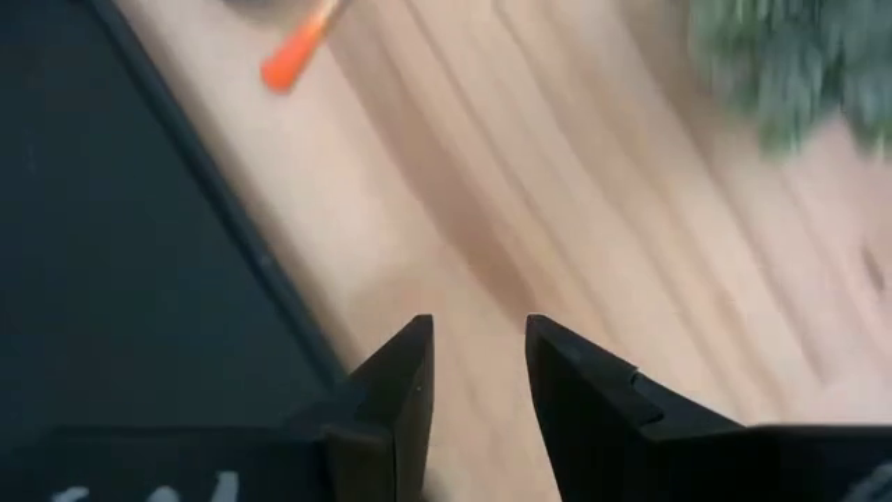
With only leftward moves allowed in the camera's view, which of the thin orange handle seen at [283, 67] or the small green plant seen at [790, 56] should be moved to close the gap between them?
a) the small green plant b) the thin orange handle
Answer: a)
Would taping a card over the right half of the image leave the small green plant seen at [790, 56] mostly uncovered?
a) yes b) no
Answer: b)
